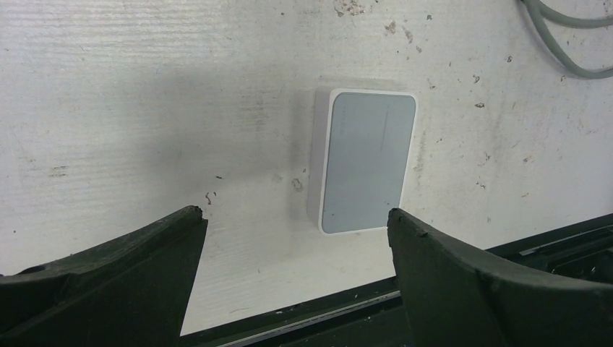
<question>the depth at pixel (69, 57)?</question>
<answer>About 6.2 inches.</answer>
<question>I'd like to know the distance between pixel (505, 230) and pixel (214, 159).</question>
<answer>About 12.5 inches.</answer>
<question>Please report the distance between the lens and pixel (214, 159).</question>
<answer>About 7.9 inches.</answer>
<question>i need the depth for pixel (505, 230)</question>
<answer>About 13.3 inches.</answer>
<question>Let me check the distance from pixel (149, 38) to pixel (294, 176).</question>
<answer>About 4.8 inches.</answer>
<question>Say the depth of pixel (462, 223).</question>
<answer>About 12.1 inches.</answer>
